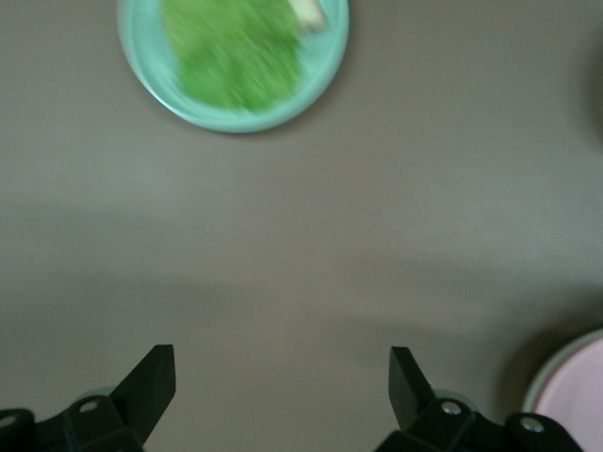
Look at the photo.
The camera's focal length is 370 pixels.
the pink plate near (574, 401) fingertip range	0.292 m.
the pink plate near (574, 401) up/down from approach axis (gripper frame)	Down 0.096 m.
